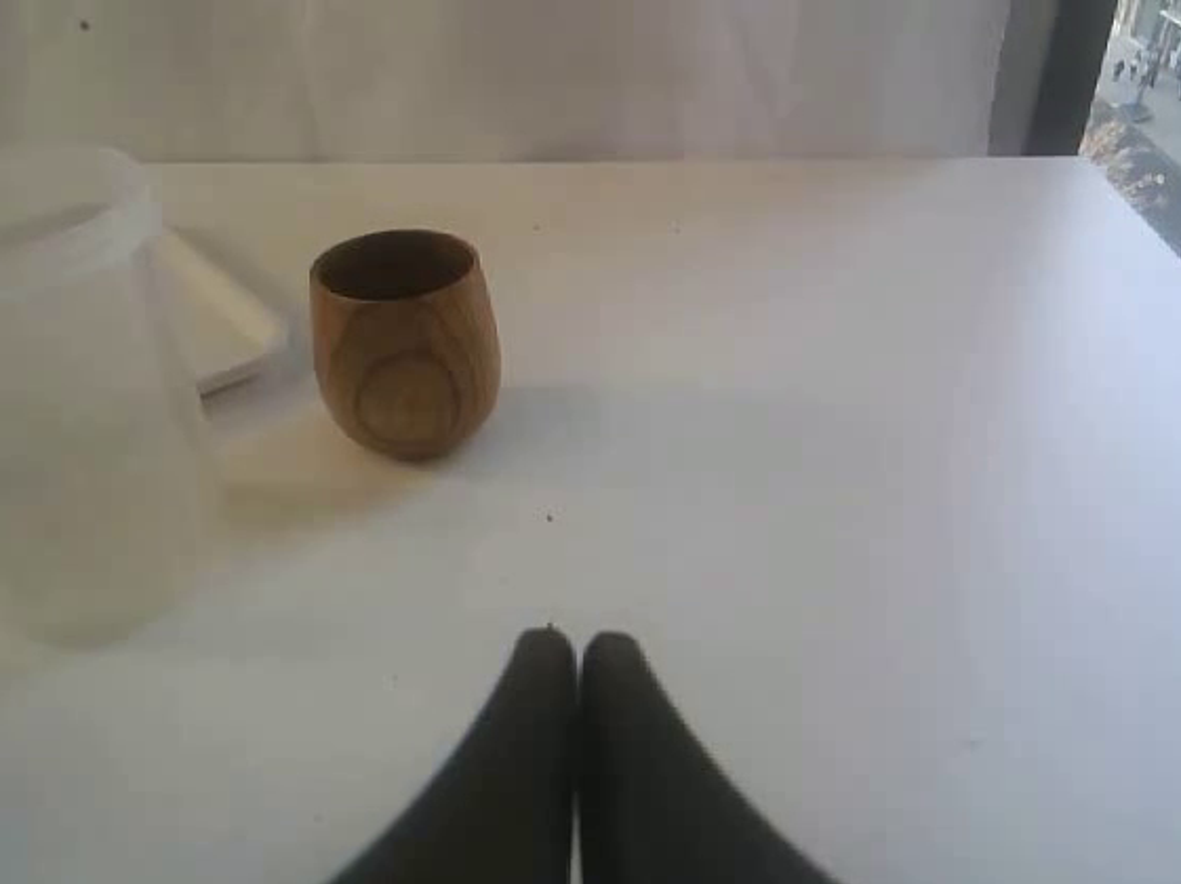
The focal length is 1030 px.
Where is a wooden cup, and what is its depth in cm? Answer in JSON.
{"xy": [407, 339], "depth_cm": 41.9}
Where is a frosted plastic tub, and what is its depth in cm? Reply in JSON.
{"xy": [30, 377], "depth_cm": 31.1}
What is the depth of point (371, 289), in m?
0.463
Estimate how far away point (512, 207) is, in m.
0.723
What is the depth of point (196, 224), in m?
0.725
